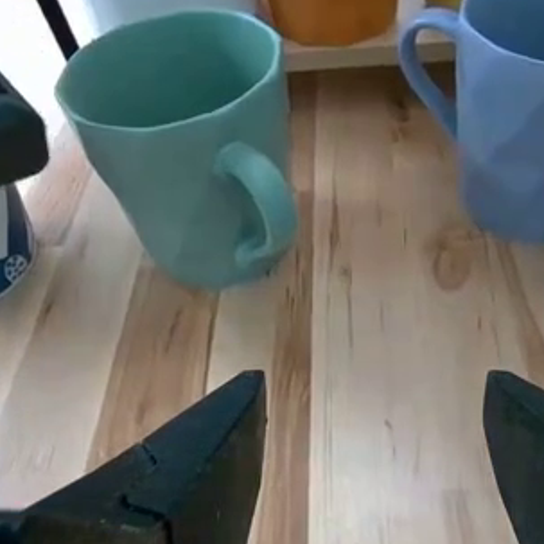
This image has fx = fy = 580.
What would you say the width of the green mug is? Use cm. Roughly is fine.
=> Approximately 8 cm.
Length of the green mug? Use cm. Roughly is fine.
=> Approximately 12 cm.
What is the depth value of the green mug? Use cm. Roughly is fine.
=> Approximately 27 cm.
